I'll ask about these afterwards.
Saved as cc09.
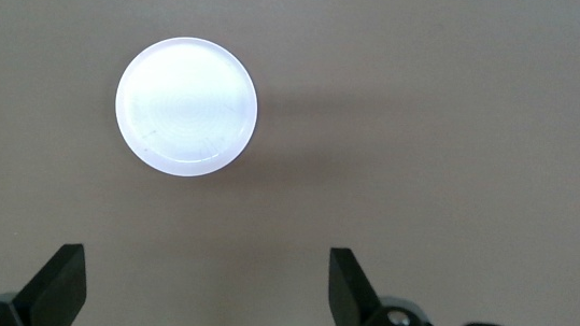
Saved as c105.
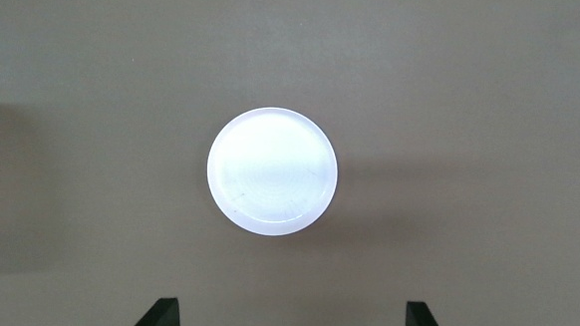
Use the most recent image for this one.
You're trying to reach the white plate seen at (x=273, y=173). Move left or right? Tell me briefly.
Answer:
I'd say left.
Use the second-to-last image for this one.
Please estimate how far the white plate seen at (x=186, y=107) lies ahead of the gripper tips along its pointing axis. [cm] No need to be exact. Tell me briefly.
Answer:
Around 40 cm forward.
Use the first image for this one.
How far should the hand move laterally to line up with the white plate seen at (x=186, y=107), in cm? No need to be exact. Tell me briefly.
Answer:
Close to 5 cm to the left.
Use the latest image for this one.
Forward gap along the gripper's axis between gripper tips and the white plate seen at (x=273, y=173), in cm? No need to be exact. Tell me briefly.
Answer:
40 cm more.
